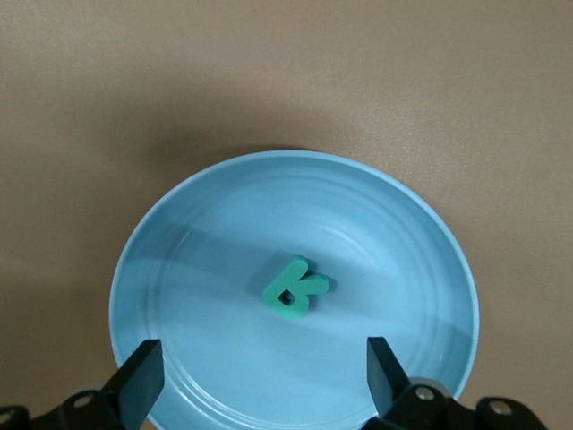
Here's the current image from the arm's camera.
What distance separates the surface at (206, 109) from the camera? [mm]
About 185 mm.
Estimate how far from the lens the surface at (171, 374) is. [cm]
About 21.0 cm.
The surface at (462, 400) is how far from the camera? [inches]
About 8.6 in.
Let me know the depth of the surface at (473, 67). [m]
About 0.176 m.
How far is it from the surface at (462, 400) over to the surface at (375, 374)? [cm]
About 12.7 cm.
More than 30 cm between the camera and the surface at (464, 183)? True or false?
False.
